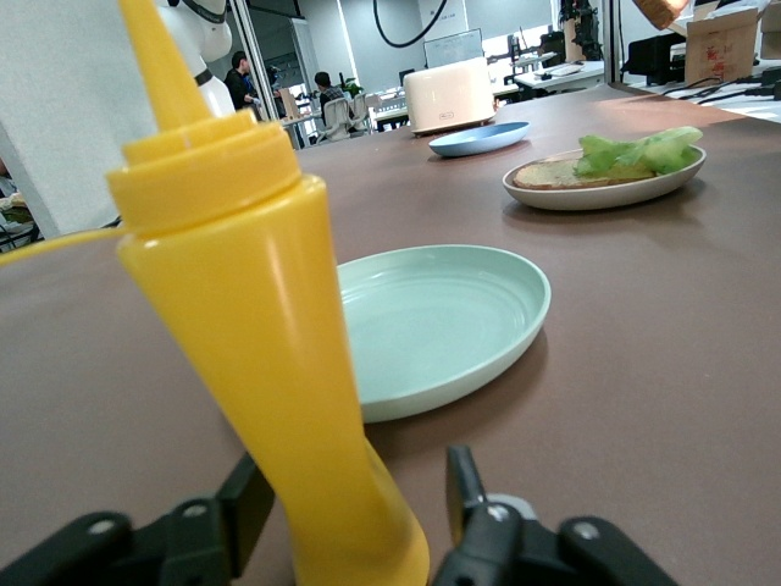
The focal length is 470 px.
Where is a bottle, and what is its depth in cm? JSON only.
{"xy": [250, 330], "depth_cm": 9.3}
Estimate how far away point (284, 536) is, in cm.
18.5
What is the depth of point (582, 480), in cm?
17.9
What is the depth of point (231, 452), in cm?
24.0
